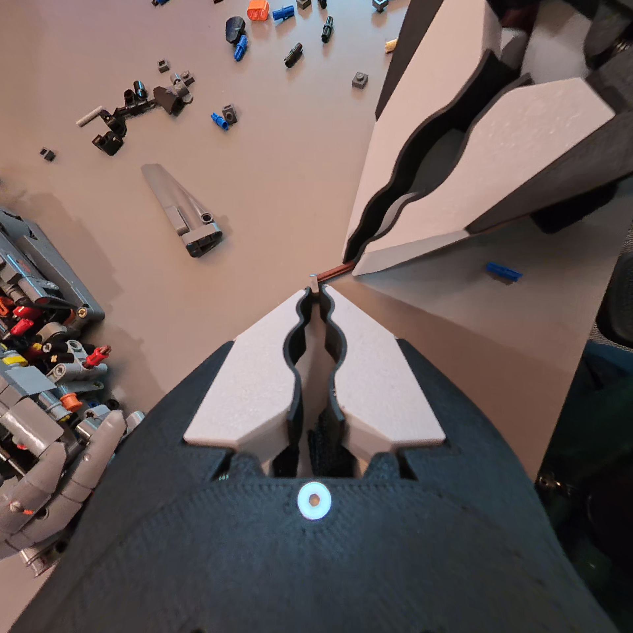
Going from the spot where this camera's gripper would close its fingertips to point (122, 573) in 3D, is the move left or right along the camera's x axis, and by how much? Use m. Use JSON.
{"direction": "left", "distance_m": 0.030}

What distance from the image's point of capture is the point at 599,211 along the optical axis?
0.454ft

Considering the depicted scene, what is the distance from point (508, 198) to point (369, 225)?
0.058 m

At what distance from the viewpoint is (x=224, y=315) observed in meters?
0.161

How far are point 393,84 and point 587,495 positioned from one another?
189 mm

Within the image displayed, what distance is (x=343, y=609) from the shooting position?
3.8 centimetres

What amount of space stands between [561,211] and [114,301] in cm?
23.7

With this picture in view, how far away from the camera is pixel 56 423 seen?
0.396 feet

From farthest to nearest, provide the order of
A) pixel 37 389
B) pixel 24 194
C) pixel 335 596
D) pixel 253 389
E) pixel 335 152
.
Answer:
pixel 24 194, pixel 335 152, pixel 37 389, pixel 253 389, pixel 335 596

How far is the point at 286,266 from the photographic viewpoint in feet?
0.527

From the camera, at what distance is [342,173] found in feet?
0.543

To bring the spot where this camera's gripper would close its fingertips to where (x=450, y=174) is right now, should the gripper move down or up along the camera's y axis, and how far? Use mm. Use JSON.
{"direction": "up", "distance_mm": 34}

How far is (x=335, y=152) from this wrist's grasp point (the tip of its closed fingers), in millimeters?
92

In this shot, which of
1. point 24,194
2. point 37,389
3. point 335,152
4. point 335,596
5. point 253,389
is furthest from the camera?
point 24,194

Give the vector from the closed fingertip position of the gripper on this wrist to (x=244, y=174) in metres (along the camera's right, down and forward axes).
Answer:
(-0.048, -0.079, 0.025)

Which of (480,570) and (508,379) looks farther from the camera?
(508,379)

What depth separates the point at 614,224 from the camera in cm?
13.6

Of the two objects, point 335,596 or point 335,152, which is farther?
point 335,152

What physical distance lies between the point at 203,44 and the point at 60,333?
0.759ft

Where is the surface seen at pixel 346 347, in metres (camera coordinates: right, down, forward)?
(0.010, 0.011, 0.091)

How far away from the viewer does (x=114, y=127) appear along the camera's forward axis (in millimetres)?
195

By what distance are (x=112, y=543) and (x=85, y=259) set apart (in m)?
0.201

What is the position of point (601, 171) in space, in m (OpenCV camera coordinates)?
(0.073, -0.037, 0.068)

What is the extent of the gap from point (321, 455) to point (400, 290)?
0.097 metres

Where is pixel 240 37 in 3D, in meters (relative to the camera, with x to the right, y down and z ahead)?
(-0.055, -0.202, 0.192)

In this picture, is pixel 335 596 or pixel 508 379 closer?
pixel 335 596

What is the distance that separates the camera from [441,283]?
5.70 inches
